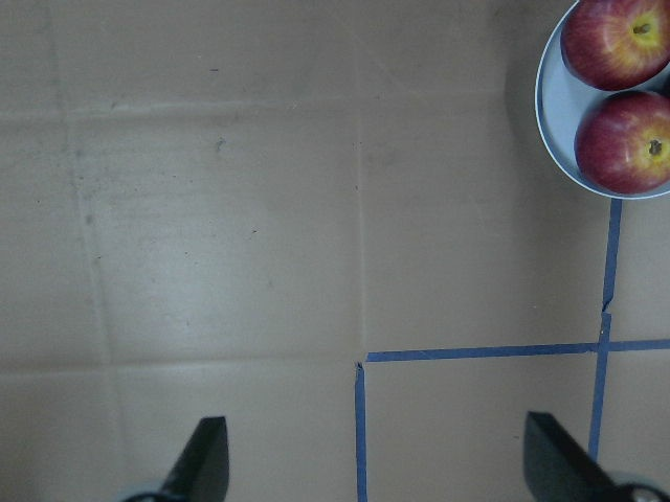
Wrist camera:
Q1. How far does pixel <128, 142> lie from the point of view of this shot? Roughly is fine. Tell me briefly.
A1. Estimated at 42 centimetres.

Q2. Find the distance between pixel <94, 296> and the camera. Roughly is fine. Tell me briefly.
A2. Somewhere near 45 centimetres.

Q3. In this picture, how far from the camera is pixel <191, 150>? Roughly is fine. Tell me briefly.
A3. I'd estimate 42 centimetres.

